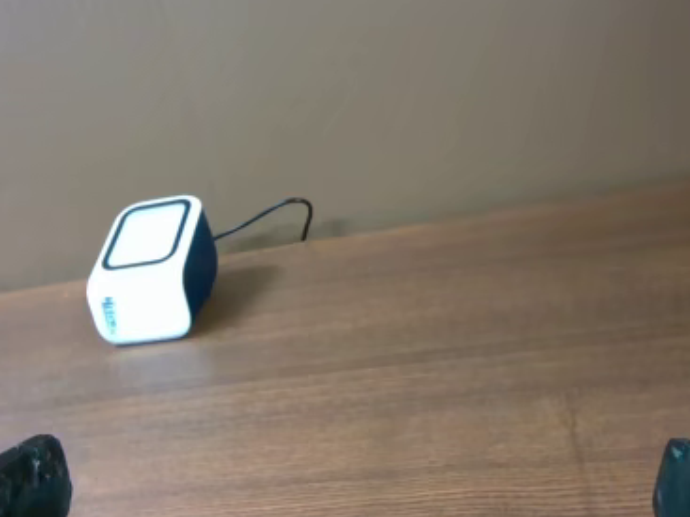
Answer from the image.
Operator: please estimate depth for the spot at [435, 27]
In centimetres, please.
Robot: 54.4 centimetres
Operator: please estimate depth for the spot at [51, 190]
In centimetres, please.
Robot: 65.8 centimetres
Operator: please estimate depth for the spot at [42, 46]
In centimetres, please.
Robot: 58.4 centimetres
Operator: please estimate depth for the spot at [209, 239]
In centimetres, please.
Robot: 57.5 centimetres
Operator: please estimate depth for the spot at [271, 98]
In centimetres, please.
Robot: 58.9 centimetres
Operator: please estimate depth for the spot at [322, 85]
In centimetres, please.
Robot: 57.9 centimetres
